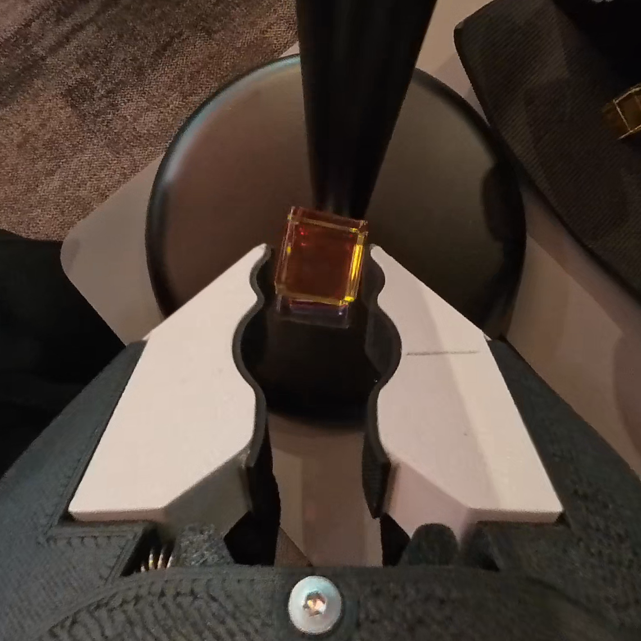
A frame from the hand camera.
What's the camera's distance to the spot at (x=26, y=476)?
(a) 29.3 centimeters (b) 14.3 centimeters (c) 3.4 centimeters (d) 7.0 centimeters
d
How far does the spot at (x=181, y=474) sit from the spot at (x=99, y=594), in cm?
1.9 centimeters
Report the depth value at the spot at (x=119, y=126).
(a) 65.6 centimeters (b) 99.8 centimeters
b
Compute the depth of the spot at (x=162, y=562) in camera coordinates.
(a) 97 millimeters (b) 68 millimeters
b
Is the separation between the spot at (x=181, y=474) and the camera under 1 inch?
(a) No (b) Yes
a
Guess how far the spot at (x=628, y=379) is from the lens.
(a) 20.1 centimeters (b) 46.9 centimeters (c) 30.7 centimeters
c
